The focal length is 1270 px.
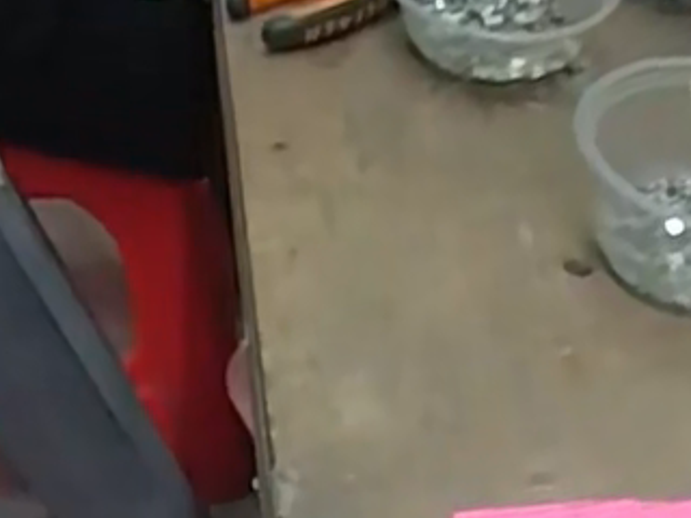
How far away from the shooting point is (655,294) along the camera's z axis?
0.52 m

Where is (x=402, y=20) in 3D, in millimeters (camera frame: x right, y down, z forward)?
(29, -118, 651)

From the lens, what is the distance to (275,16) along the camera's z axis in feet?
2.13

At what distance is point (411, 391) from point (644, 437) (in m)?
0.09

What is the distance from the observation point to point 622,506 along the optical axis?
16.98 inches

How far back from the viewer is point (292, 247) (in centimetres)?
53.9

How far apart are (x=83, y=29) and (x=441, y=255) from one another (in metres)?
0.30

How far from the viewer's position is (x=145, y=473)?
95.5 centimetres

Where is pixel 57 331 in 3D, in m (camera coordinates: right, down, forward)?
(-0.187, 0.048, 0.841)

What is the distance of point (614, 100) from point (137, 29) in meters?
0.29

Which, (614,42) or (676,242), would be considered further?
(614,42)

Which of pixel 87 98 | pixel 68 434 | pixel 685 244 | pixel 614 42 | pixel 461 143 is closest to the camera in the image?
pixel 685 244

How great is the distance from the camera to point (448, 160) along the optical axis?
0.59 meters

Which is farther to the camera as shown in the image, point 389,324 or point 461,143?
point 461,143

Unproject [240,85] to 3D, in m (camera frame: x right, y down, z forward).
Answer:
(-0.048, -0.080, 0.610)

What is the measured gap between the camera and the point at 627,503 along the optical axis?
0.43 m

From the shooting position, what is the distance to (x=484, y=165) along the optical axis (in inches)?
23.06

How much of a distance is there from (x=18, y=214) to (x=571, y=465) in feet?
1.40

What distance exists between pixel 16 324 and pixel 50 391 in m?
0.07

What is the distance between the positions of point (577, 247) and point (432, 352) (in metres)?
0.09

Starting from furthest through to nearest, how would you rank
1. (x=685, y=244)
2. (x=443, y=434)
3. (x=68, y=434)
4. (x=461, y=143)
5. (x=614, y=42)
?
(x=68, y=434), (x=614, y=42), (x=461, y=143), (x=685, y=244), (x=443, y=434)

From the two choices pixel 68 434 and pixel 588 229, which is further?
pixel 68 434

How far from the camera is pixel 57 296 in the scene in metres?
0.82
